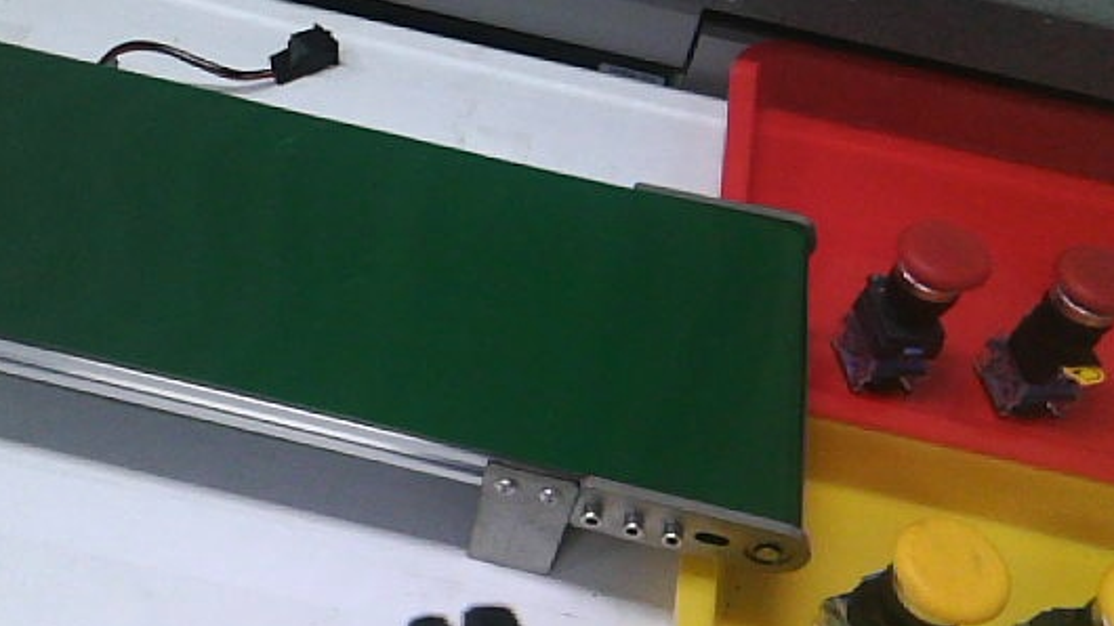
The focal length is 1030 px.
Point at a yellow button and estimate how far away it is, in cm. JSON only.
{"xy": [953, 580], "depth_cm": 33.5}
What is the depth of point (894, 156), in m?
0.574
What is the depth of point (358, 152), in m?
0.434
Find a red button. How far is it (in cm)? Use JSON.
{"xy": [1094, 276], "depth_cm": 41.7}
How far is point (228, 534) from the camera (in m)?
0.405
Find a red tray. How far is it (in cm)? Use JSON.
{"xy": [869, 145], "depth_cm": 57.6}
